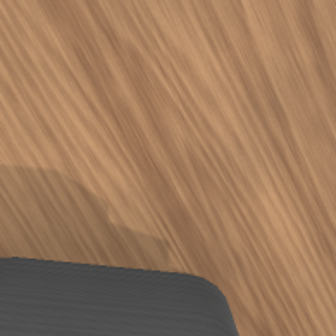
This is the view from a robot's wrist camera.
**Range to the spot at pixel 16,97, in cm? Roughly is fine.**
18 centimeters.

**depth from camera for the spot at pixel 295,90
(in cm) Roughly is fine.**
19 centimeters.

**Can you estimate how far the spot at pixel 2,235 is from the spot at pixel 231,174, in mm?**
76 millimeters.

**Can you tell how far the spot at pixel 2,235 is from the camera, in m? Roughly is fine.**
0.20 meters.

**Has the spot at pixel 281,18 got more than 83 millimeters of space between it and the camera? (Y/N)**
Y.

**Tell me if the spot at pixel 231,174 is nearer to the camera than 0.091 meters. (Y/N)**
N.

